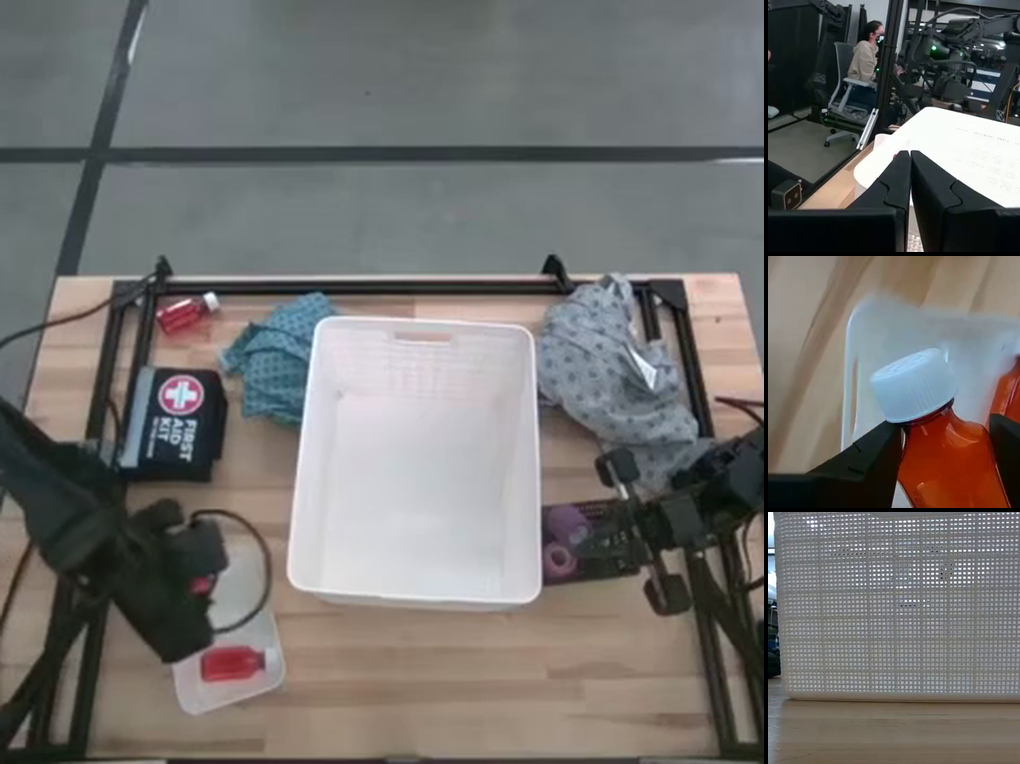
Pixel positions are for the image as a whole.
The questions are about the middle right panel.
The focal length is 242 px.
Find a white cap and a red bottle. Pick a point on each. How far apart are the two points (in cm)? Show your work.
White cap: at (913, 385), depth ≈ 8.7 cm
Red bottle: at (947, 456), depth ≈ 9.0 cm
Offset across the image ≈ 3.0 cm
Depth offset = 9.0 - 8.7 = 0.3 cm
Total distance = sqrt(offset across the image^2 + depth offset^2) = sqrt(3.0^2 + 0.3^2) = 3.0 cm
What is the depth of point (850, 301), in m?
0.220
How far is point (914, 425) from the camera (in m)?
0.090
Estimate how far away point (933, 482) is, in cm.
9.0
